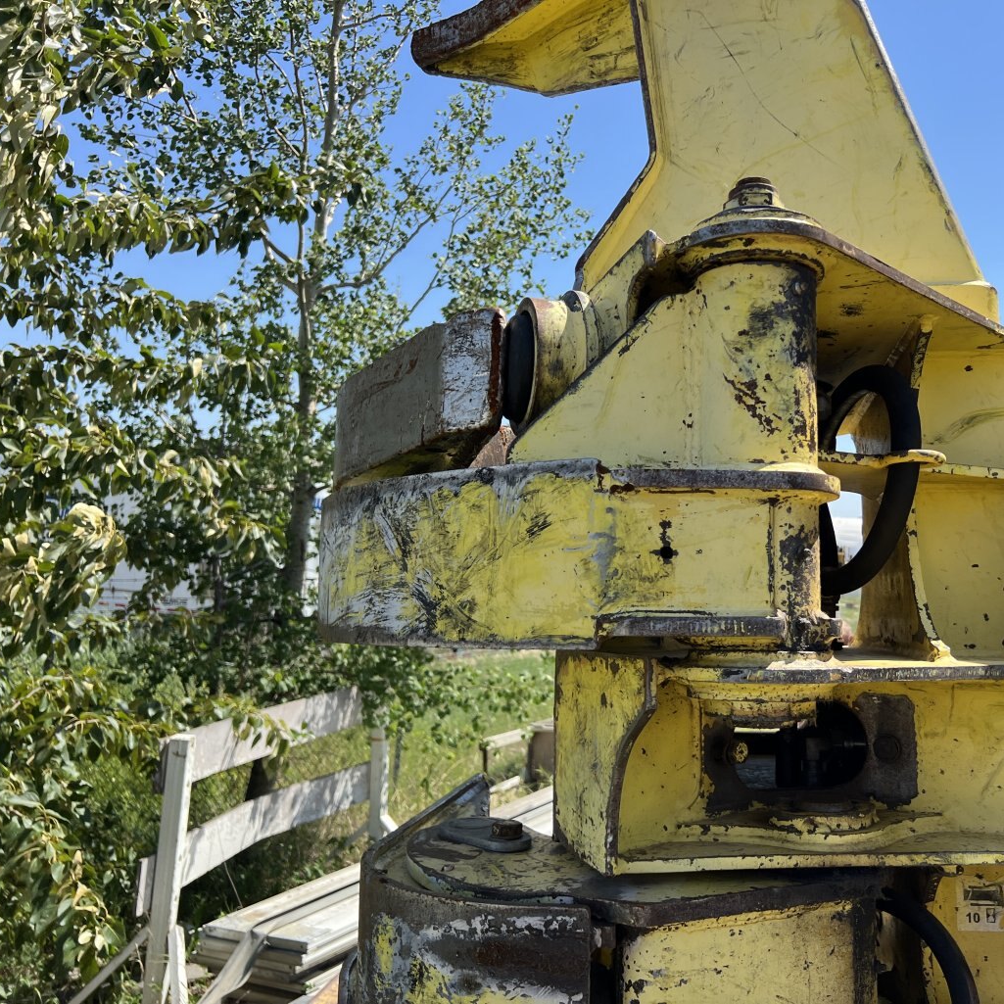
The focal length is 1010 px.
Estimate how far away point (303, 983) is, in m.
4.199
